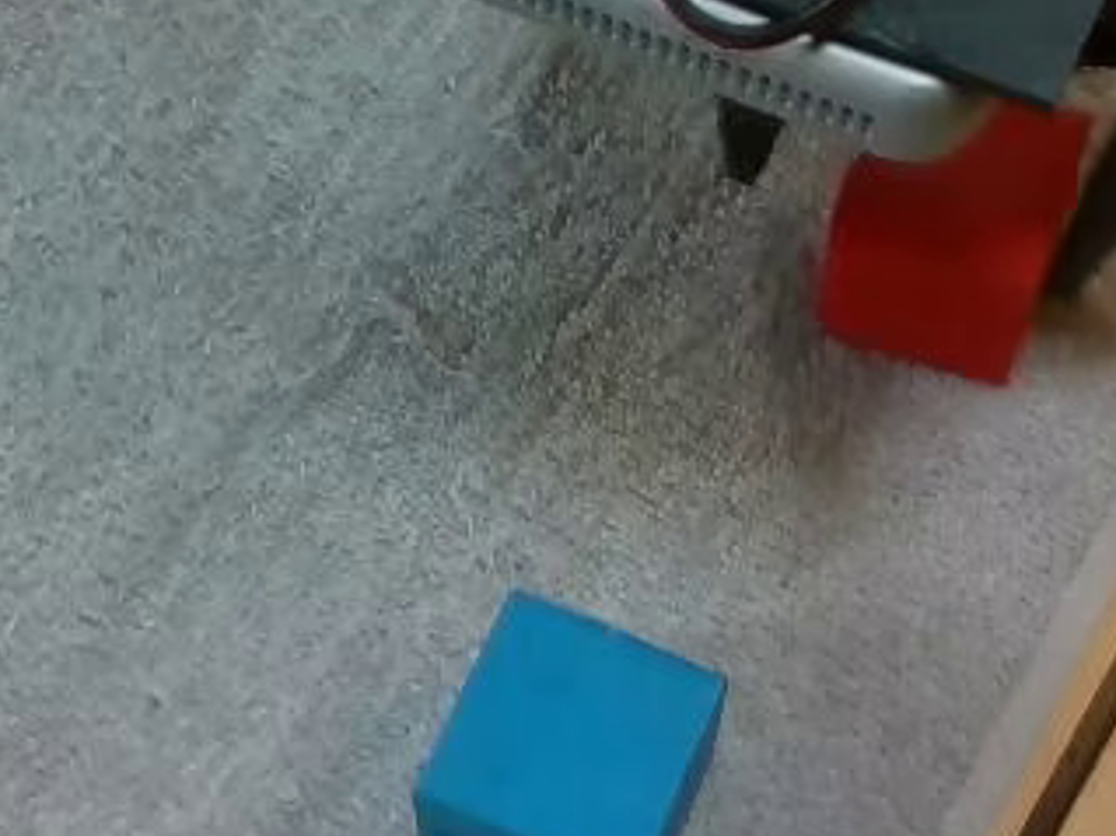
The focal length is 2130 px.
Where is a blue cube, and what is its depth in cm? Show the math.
Location: (558, 788)
Edge pixels: (452, 713), (682, 815)
Apparent span = √((682 - 452)² + (815 - 713)²) = 252 px
Actual span ≈ 4.1 cm
Depth = focal length × actual span / apparent span = 2130 × 4.1 / 252 = 34.7 cm
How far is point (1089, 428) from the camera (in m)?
0.41
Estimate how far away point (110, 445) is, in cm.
42.1
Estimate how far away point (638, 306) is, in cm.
42.9
